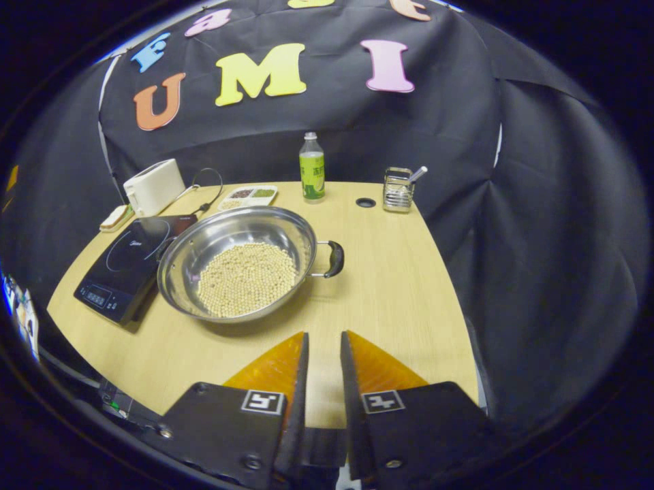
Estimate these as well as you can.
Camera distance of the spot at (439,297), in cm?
31.7 centimeters
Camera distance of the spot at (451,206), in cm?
77.5 centimeters
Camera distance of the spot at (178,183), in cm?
66.5 centimeters
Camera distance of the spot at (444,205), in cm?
78.1 centimeters
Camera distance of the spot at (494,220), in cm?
64.8 centimeters
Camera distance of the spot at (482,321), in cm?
71.2 centimeters
